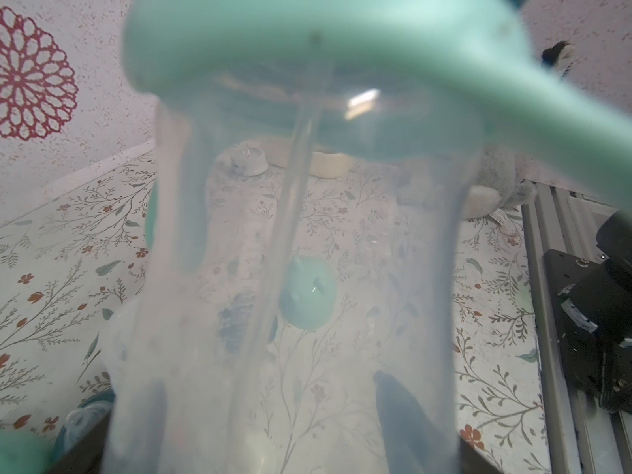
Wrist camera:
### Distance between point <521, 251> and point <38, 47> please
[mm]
Roughly 798 mm.

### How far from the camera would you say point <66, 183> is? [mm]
439 mm, roughly.

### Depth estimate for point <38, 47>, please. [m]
The depth is 0.352 m.

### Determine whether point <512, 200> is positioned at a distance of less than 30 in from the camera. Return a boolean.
true

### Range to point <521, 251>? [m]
The depth is 0.443 m.

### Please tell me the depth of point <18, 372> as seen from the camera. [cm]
Around 22.6 cm.

